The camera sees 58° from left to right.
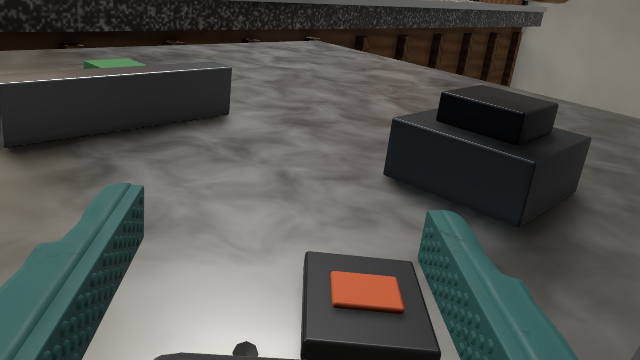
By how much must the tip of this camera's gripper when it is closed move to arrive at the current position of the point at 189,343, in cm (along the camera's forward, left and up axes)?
(8.1, 4.7, -5.8)

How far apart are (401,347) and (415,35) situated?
1695 millimetres

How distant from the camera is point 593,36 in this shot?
4107mm

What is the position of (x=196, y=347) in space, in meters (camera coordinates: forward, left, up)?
(0.246, 0.053, -0.072)

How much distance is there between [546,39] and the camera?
4327 mm

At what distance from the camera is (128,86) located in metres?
0.493

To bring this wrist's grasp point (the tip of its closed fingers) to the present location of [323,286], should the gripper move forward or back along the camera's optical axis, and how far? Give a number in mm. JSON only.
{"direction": "forward", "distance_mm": 114}

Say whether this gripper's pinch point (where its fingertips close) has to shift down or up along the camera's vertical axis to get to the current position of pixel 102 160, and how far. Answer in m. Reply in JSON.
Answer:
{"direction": "up", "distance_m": 0.027}

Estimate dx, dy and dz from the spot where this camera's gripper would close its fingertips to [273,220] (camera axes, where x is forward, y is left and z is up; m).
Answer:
(0.204, 0.020, -0.014)

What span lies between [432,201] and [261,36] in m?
1.001

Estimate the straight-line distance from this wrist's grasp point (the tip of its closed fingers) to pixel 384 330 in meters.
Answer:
0.108

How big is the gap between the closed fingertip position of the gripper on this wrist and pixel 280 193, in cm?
24.8

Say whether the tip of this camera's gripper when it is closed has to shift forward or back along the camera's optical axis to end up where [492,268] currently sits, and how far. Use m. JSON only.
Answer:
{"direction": "back", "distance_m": 0.031}

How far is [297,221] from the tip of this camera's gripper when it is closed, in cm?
20.7

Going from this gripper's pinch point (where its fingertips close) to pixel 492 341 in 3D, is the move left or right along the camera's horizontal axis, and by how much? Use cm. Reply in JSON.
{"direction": "right", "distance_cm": 4.4}

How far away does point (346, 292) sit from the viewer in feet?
0.894

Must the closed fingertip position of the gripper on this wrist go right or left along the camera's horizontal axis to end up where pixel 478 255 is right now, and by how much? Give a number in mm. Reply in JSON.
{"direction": "right", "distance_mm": 49}

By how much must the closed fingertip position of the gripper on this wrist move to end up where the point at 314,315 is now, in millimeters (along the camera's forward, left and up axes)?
(90, -7, -48)

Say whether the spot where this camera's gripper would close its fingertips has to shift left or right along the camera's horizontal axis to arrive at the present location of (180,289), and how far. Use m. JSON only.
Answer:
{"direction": "left", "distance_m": 0.060}

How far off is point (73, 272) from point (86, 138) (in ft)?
1.282
